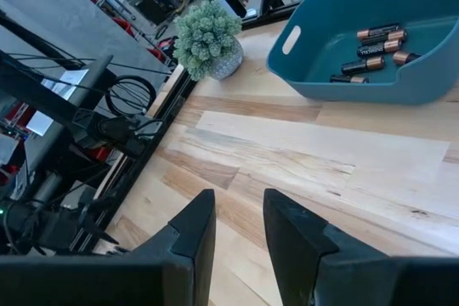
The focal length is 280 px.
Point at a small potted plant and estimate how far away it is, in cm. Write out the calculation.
Pixel: (209, 36)
Endpoints: (176, 41), (236, 39)
Apparent size = sqrt((236 - 176)**2 + (41 - 39)**2) = 60 px
True size ~ 11.5 cm
Depth = focal length * true size / apparent size = 280 * 11.5 / 60 = 53.7 cm
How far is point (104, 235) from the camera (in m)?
0.51
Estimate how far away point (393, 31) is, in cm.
33.8
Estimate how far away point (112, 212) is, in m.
0.63
